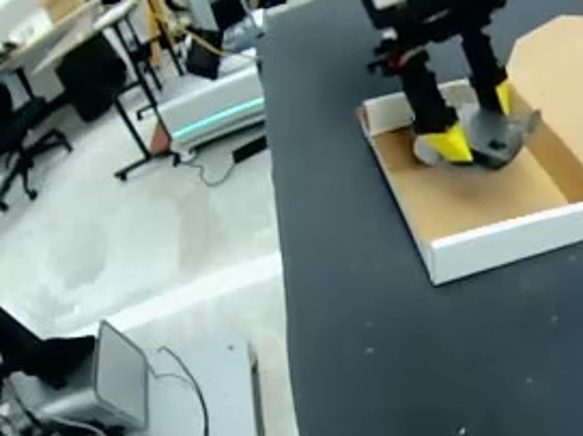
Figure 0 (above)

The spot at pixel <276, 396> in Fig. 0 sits 1100 millimeters from the camera.
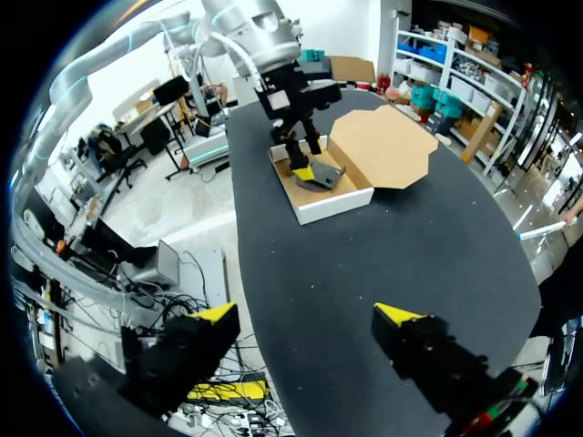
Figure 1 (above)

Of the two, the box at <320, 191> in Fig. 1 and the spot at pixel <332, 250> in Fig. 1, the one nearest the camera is the spot at pixel <332, 250> in Fig. 1.
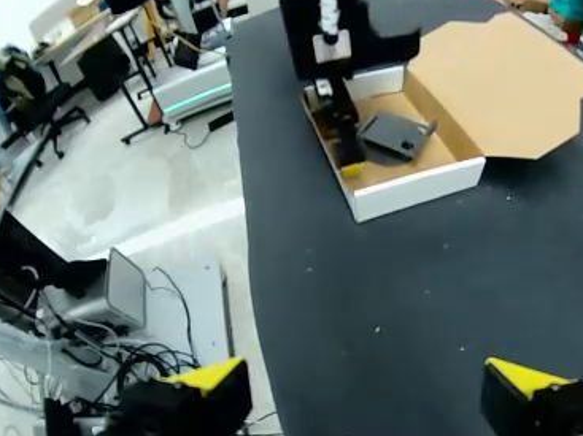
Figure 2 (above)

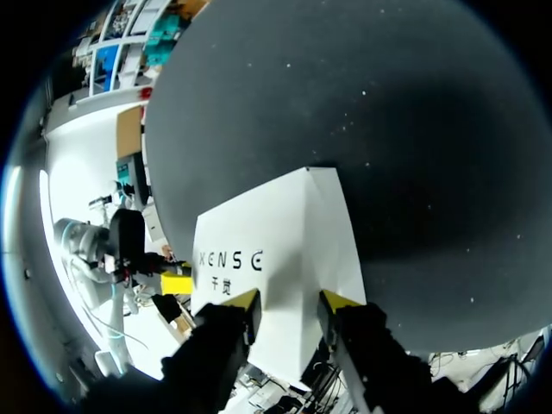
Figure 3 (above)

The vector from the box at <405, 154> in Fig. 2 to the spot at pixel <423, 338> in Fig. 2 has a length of 198 millimeters.
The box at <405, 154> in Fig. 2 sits 344 millimeters from the camera.
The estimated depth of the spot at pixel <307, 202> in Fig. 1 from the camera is 360 millimeters.
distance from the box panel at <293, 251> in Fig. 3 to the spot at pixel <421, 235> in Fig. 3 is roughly 102 millimeters
